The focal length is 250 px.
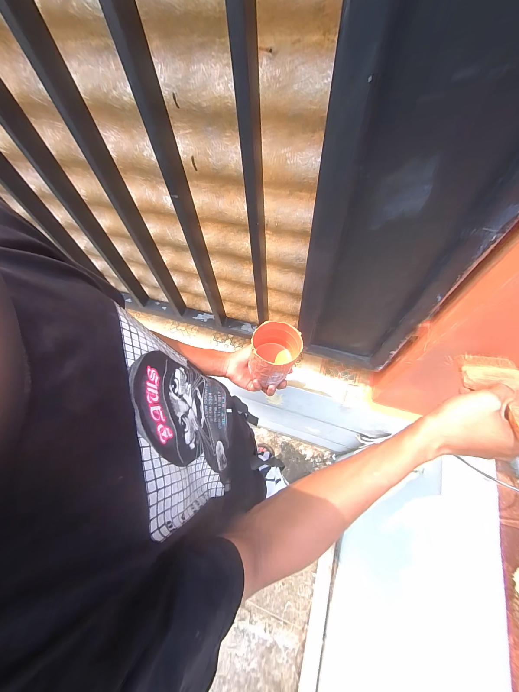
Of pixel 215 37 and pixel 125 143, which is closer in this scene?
pixel 215 37

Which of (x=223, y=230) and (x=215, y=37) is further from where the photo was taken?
(x=223, y=230)

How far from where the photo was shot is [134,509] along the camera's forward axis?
186 millimetres

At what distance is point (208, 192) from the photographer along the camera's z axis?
423 millimetres

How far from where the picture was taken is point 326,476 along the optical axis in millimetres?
304

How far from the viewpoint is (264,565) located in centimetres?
26.5

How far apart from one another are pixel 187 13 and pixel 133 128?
0.163 meters

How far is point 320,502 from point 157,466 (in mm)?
183

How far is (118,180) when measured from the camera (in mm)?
440

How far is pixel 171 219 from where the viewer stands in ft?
1.613

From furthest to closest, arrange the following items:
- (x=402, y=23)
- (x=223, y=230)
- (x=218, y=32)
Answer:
(x=223, y=230)
(x=218, y=32)
(x=402, y=23)

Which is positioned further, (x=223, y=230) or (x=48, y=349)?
(x=223, y=230)

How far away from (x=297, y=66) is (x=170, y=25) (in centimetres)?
13.7

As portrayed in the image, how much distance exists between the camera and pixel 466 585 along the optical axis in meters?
0.837

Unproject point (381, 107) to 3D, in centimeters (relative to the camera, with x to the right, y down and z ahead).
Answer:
(10.8, -21.2, 22.6)

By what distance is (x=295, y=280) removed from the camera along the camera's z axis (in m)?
0.521

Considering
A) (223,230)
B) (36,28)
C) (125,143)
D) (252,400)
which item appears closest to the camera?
(36,28)

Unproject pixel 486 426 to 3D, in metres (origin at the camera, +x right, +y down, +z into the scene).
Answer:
(0.221, 0.079, 0.248)

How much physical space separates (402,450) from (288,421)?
2.669 ft

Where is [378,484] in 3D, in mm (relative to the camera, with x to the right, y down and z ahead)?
(128, 149, 273)

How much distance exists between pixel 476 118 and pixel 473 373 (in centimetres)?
27.0

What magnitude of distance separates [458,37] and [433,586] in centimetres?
134.2

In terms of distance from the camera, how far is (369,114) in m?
0.232
